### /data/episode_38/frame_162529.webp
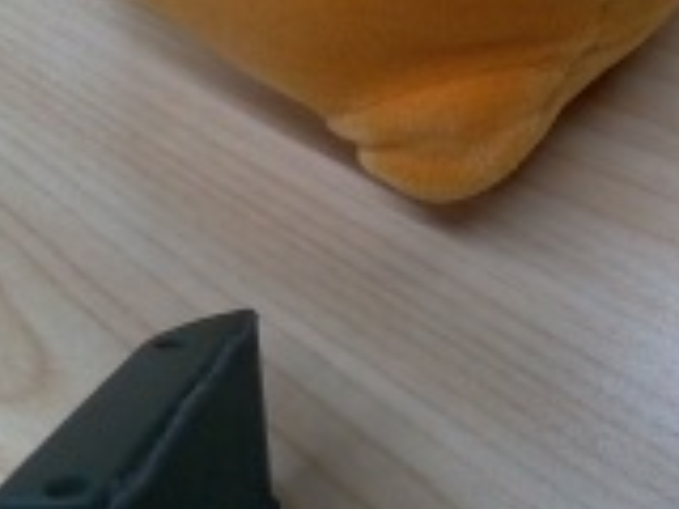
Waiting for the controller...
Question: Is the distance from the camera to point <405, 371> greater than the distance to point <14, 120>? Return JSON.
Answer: {"result": false}

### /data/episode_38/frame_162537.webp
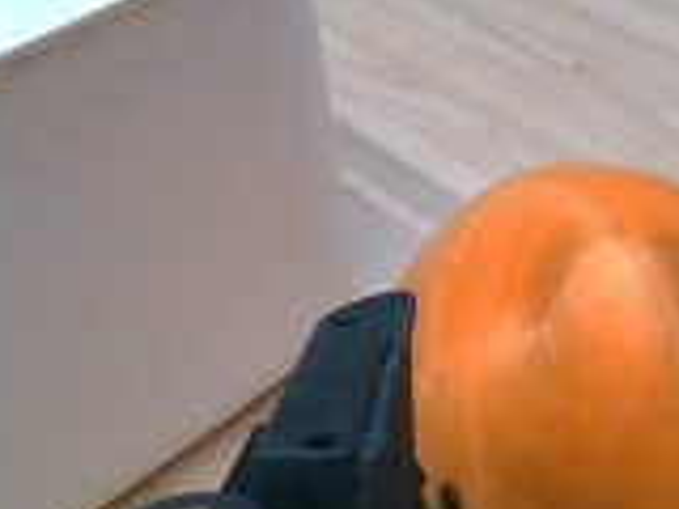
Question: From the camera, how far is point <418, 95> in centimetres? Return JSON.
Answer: {"result_cm": 42.0}

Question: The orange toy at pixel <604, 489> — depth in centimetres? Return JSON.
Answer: {"result_cm": 10.9}

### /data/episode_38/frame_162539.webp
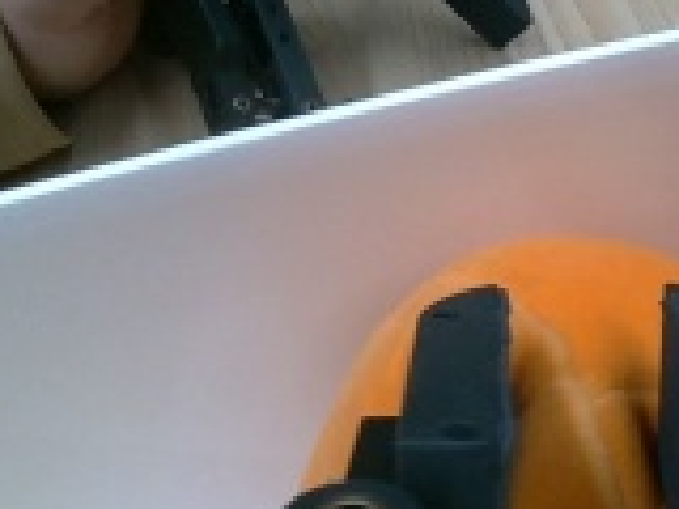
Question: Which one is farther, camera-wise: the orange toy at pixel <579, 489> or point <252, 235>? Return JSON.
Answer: {"result": "point <252, 235>"}

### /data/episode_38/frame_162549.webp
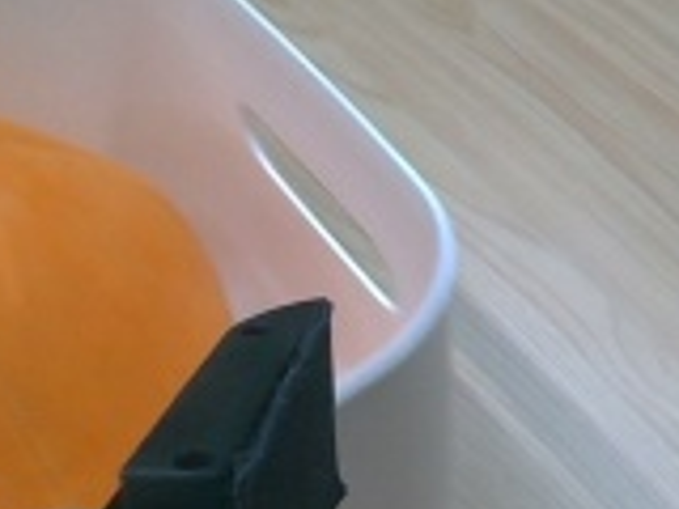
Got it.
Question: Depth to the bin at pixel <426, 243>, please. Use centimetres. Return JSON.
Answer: {"result_cm": 18.6}

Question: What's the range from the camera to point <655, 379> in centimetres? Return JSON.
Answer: {"result_cm": 32.3}

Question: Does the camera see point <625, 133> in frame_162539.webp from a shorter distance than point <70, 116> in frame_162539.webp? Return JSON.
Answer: {"result": true}

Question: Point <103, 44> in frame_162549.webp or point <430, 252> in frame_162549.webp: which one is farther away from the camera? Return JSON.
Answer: {"result": "point <103, 44> in frame_162549.webp"}

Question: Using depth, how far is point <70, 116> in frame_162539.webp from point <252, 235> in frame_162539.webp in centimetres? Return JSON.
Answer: {"result_cm": 24.7}

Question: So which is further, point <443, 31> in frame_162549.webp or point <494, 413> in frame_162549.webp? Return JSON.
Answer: {"result": "point <443, 31> in frame_162549.webp"}

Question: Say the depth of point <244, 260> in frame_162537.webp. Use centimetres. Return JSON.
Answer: {"result_cm": 26.0}

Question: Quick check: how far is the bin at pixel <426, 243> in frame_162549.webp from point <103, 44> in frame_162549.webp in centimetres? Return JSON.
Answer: {"result_cm": 14.9}

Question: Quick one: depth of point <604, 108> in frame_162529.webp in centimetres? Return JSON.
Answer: {"result_cm": 13.5}

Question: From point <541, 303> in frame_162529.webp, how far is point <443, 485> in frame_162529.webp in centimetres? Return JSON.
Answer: {"result_cm": 2.8}

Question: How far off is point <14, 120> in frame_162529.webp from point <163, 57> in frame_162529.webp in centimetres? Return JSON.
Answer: {"result_cm": 2.4}

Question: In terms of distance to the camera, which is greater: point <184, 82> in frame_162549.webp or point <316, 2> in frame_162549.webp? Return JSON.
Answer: {"result": "point <316, 2> in frame_162549.webp"}

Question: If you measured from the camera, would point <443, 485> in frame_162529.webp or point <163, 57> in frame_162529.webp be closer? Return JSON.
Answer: {"result": "point <443, 485> in frame_162529.webp"}

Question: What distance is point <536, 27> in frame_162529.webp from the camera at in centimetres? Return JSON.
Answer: {"result_cm": 10.0}

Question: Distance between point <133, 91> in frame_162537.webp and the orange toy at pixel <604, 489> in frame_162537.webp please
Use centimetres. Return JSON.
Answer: {"result_cm": 14.1}

